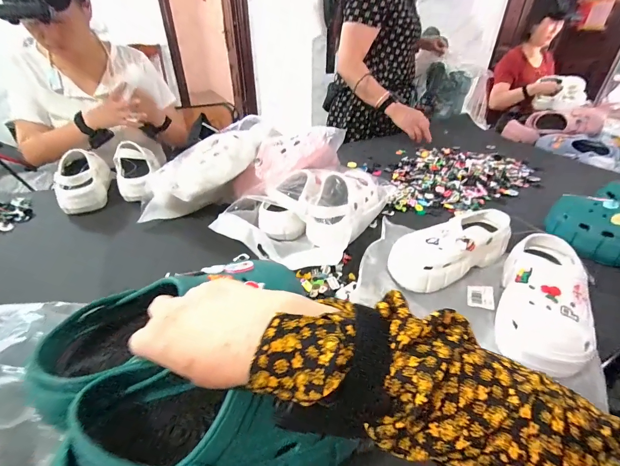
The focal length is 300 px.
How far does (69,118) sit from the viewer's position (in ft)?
3.215

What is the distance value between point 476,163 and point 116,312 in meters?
1.013

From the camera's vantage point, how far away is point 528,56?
215.1 cm

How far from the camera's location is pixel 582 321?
0.418 m

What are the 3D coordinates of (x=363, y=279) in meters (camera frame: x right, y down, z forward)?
(0.095, 0.083, 0.539)

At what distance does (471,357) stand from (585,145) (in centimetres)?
151.7

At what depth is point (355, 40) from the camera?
1.041 metres

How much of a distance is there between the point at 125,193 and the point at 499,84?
8.186 feet

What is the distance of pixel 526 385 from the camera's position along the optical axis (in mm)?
175

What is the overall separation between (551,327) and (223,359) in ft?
1.477

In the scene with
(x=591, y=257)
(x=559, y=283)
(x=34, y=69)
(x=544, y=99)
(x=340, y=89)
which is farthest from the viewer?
(x=544, y=99)

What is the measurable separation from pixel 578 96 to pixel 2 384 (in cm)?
284.3

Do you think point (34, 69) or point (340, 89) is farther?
point (340, 89)

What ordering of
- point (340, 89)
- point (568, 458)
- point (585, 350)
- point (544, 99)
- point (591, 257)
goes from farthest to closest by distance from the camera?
point (544, 99) → point (340, 89) → point (591, 257) → point (585, 350) → point (568, 458)

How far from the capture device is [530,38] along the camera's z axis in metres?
2.109

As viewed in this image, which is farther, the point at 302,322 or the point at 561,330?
the point at 561,330

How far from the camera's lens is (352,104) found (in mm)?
1242

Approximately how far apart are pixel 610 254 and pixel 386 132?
0.850m

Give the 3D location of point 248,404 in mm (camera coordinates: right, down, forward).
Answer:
(-44, 123, 218)

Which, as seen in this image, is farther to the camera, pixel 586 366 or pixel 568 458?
pixel 586 366

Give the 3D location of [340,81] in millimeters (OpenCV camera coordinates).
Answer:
(125, -617, 1245)

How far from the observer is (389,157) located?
4.239 ft

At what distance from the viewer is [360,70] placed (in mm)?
1096
